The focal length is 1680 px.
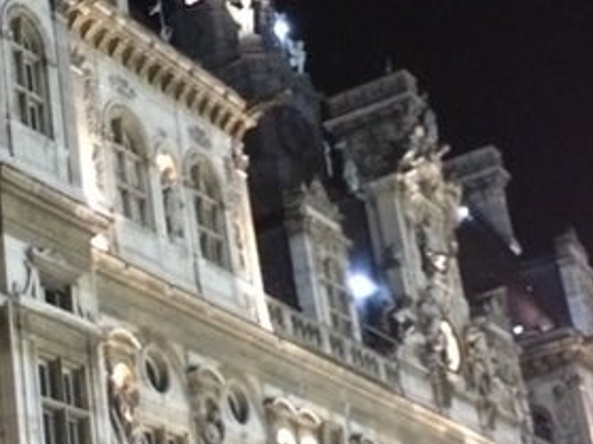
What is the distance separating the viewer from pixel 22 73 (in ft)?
98.6

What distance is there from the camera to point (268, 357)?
37.8 m

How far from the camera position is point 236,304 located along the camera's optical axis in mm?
37379

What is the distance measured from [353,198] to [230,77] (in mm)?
5172

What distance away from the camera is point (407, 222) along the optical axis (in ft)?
162

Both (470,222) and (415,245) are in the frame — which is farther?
(470,222)

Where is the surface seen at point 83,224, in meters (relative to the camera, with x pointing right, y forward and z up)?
(-3.75, 29.55, -0.04)

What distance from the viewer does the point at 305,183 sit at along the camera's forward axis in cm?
4696

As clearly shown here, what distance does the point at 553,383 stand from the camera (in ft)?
195

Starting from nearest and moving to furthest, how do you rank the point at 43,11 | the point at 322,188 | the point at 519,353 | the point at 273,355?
1. the point at 43,11
2. the point at 273,355
3. the point at 322,188
4. the point at 519,353

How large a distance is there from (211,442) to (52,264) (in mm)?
7337

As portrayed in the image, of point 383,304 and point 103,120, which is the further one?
point 383,304

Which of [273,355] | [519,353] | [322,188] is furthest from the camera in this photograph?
[519,353]

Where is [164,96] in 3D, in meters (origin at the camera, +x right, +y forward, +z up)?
(-2.98, 37.85, 2.84)

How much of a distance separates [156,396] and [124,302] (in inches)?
77.1

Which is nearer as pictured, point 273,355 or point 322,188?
point 273,355

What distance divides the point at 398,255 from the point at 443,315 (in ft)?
7.20

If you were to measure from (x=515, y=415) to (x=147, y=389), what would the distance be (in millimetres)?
21541

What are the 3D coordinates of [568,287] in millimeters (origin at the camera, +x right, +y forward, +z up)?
(10772, 66948, -2607)

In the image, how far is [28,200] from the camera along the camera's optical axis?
28.2 metres

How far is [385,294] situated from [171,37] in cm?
1076

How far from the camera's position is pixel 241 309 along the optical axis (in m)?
37.4

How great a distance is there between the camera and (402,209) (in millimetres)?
49479
